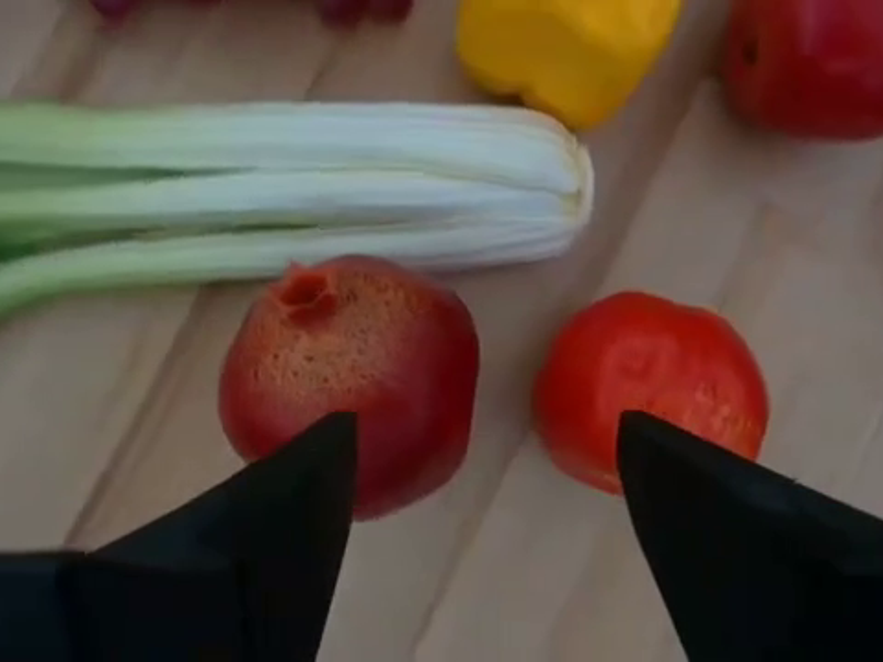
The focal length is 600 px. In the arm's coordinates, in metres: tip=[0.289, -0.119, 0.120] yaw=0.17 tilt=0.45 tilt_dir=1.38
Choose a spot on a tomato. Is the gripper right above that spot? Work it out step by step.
Tomato: pixel (648, 385)
Spot straight below the gripper: (447, 420)
Gap right in the picture: about 0.062 m
Gap up in the picture: about 0.010 m
Picture right, in the arm's axes = (cos(yaw), sin(yaw)) = (cos(0.17), sin(0.17)) = (0.986, 0.169)
Picture up, in the arm's axes = (-sin(yaw), cos(yaw)) = (-0.169, 0.986)
Move = gap right * picture right + gap up * picture up = 0.062 * (0.986, 0.169) + 0.010 * (-0.169, 0.986) = (0.059, 0.020) m
Target = tip + move = (0.289, -0.119) + (0.059, 0.020) = (0.348, -0.099) m
Length of the move = sqrt(0.059^2 + 0.020^2) = 0.062 m
Lined up (within 0.02 m)? 0.062 >= 0.02, so no
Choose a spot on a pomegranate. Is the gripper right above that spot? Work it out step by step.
Pomegranate: pixel (350, 376)
Spot straight below the gripper: (447, 420)
Gap right in the picture: about -0.026 m
Gap up in the picture: about 0.013 m
Picture right, in the arm's axes = (cos(yaw), sin(yaw)) = (cos(0.17), sin(0.17)) = (0.986, 0.169)
Picture up, in the arm's axes = (-sin(yaw), cos(yaw)) = (-0.169, 0.986)
Move = gap right * picture right + gap up * picture up = -0.026 * (0.986, 0.169) + 0.013 * (-0.169, 0.986) = (-0.028, 0.008) m
Target = tip + move = (0.289, -0.119) + (-0.028, 0.008) = (0.261, -0.111) m
Length of the move = sqrt((-0.028)^2 + 0.008^2) = 0.029 m
Lined up (within 0.02 m)? 0.029 >= 0.02, so no
